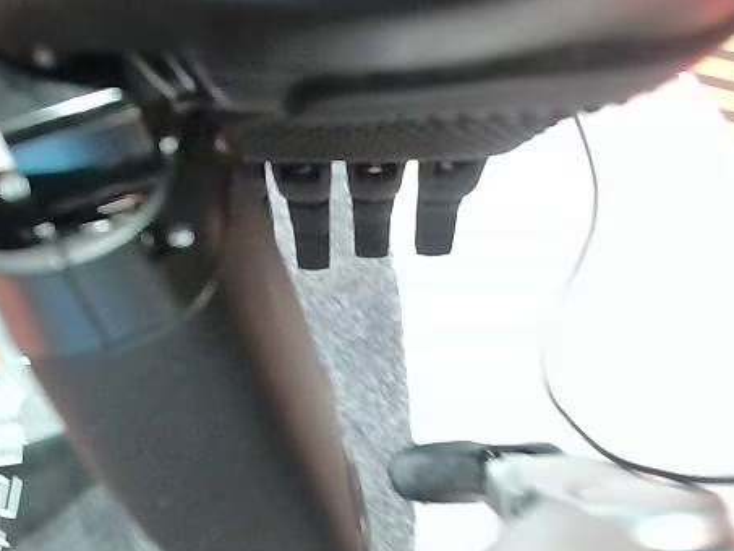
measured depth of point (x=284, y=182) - 119 mm
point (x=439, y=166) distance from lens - 110 mm
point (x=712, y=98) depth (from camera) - 612 mm
